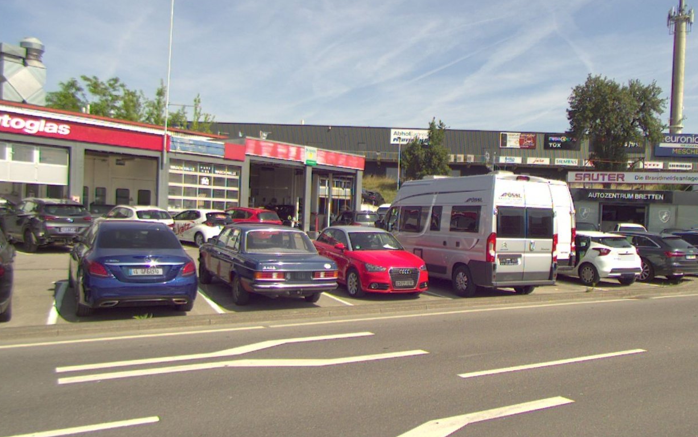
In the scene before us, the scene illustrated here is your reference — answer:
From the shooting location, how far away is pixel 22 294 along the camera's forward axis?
10.2 meters

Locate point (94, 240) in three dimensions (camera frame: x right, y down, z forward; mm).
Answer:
(-3863, 327, 8770)

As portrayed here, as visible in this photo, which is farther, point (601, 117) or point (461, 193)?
point (601, 117)

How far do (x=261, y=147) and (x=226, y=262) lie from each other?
19.9 m

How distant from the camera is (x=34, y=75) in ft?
111

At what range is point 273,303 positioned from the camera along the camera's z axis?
1023 cm

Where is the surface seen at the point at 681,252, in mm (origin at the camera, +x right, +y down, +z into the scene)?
(9890, 979, 16100)

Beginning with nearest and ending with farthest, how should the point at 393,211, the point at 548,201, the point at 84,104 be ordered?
the point at 548,201, the point at 393,211, the point at 84,104

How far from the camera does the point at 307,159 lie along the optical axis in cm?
3282

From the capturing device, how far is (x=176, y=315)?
27.9 feet

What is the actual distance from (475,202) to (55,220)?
13.2m

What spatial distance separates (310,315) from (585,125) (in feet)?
200

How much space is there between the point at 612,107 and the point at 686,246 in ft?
144

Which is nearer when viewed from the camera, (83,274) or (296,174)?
(83,274)

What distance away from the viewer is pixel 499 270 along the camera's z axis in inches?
467

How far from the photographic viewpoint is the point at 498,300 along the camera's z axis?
11.0 m

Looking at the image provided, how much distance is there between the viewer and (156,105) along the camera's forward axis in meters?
46.2

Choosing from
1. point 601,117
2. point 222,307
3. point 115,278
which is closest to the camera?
point 115,278

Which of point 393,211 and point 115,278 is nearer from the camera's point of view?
point 115,278

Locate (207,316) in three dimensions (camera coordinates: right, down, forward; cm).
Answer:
(-213, 143, 863)

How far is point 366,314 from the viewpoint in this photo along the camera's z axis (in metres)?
9.21

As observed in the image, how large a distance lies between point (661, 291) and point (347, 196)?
104ft

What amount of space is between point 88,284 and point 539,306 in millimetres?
7635
